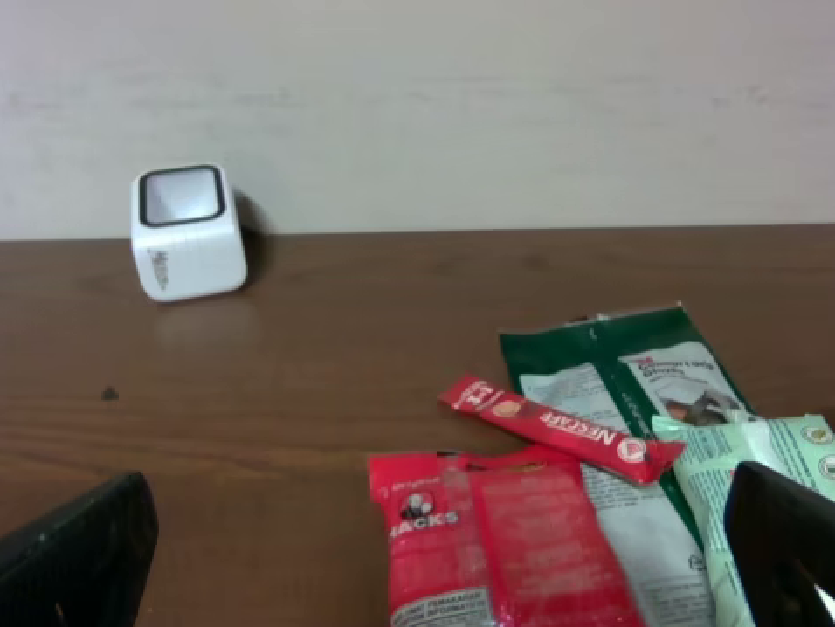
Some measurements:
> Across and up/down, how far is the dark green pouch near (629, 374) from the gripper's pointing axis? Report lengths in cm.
Move the gripper 12.6 centimeters right and 11.7 centimeters down.
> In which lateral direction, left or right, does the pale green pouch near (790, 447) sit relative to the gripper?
Right, I think.
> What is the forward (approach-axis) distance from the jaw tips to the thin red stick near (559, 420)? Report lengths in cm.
Around 20.1 centimeters forward.
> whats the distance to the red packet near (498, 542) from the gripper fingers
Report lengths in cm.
That's about 16.9 centimeters.
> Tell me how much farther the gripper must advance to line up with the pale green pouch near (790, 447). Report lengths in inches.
Close to 5.7 inches.
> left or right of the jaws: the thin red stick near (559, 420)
Looks like right.
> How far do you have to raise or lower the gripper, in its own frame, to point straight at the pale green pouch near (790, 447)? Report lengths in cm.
Move 9.9 centimeters down.
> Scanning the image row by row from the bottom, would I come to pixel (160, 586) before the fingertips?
Yes.
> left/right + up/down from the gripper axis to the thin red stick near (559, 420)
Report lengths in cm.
The sideways and vertical offset from the gripper's axis to the thin red stick near (559, 420) is 7.3 centimeters right and 12.2 centimeters down.
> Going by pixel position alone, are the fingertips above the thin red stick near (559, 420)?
No.
